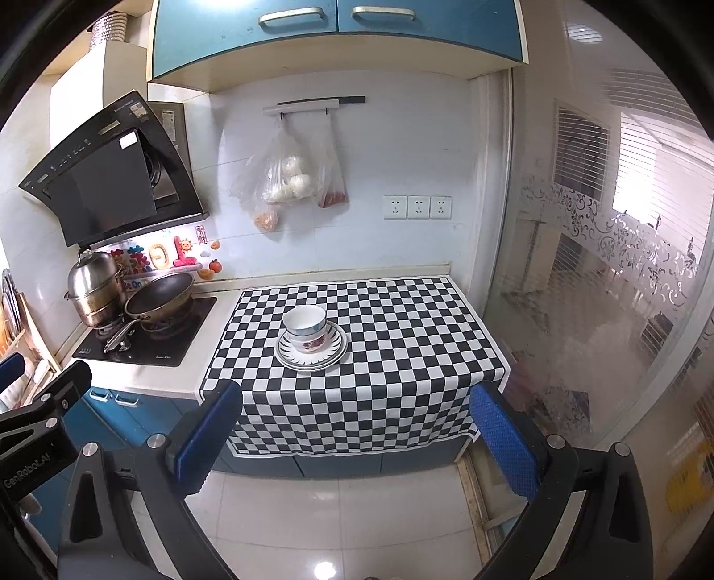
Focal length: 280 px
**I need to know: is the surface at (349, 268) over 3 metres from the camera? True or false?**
False

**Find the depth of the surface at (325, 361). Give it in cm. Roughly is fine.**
The camera sees the surface at (325, 361) at a depth of 74 centimetres.

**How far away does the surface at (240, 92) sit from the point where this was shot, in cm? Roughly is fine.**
Seen from the camera, the surface at (240, 92) lies at a depth of 70 centimetres.

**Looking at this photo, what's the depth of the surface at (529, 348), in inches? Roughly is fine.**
Along the camera's viewing axis, the surface at (529, 348) is 30 inches out.

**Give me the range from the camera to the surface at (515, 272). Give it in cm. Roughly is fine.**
The depth of the surface at (515, 272) is 84 centimetres.

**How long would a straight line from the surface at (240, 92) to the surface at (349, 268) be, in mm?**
Between the surface at (240, 92) and the surface at (349, 268), the distance is 847 millimetres.

